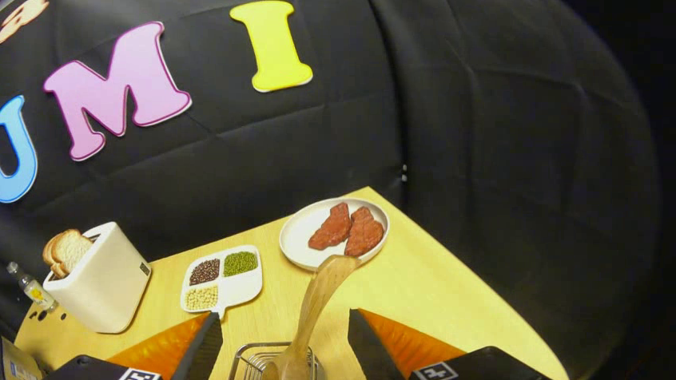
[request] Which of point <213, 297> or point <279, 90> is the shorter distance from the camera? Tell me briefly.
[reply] Measured from the camera, the closer of point <213, 297> and point <279, 90> is point <213, 297>.
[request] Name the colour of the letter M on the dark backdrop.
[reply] The letter M is pink.
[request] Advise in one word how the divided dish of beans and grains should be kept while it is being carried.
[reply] Level
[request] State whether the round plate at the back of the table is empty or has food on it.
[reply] The round plate has food on it.
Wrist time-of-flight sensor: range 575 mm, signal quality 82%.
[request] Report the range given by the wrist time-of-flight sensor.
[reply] The wrist time-of-flight sensor gives a range of 575 mm.
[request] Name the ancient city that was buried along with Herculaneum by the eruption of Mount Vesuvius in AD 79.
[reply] Pompeii was buried along with Herculaneum by that eruption.
